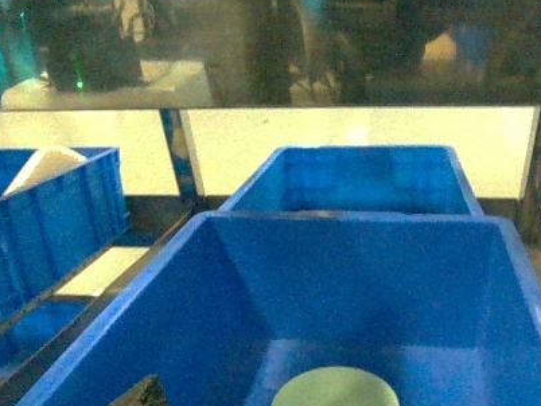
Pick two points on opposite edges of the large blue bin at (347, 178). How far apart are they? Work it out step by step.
Real size ≈ 32.6 cm
Opposite edges: (251, 178), (466, 180)
Apparent size = √((466 - 251)² + (180 - 178)²) = 215 px
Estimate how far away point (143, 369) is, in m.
0.467
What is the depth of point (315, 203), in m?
1.053
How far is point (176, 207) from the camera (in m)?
1.103
